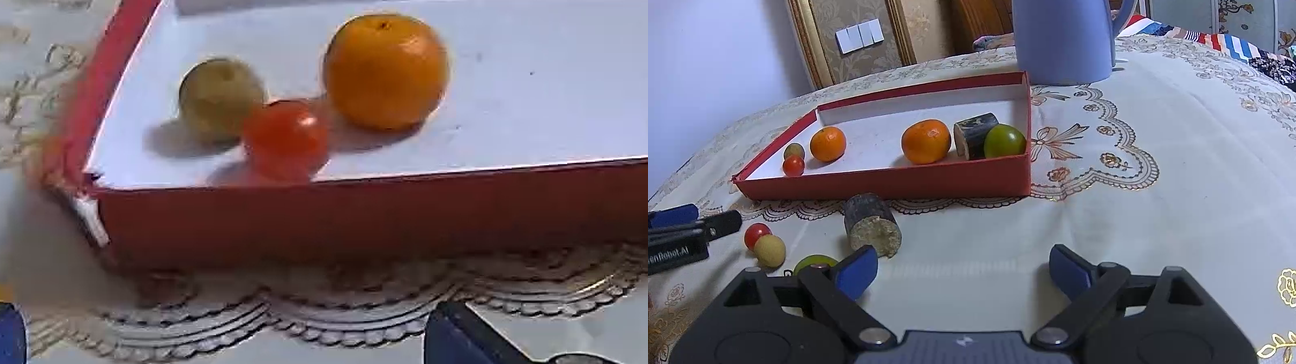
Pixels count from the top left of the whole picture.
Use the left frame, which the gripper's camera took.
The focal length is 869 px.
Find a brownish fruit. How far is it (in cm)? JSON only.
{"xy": [221, 99], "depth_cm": 28.0}
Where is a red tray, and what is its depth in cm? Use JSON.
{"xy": [559, 203], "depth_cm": 21.4}
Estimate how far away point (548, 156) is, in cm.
26.7
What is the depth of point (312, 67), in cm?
33.6
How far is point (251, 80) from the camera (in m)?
0.284
